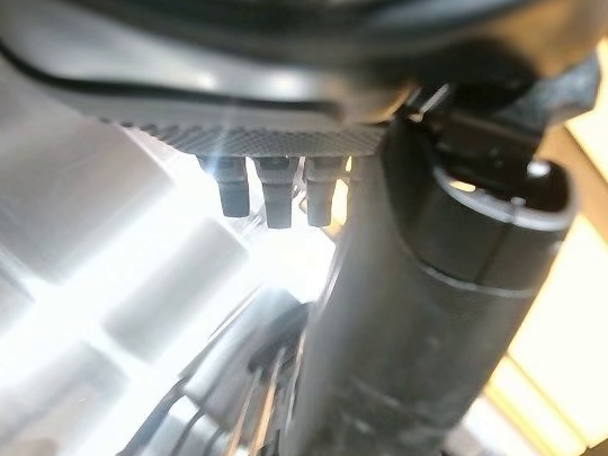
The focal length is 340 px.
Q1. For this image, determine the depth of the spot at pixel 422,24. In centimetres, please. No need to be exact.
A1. 5 centimetres

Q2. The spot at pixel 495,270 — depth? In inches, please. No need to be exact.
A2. 2 inches

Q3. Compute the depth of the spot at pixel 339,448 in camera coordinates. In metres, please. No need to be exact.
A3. 0.07 metres

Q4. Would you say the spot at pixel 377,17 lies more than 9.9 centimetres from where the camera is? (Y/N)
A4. N

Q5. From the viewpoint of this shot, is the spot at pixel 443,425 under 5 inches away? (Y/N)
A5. Y

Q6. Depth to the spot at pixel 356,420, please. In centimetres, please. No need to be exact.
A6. 7 centimetres

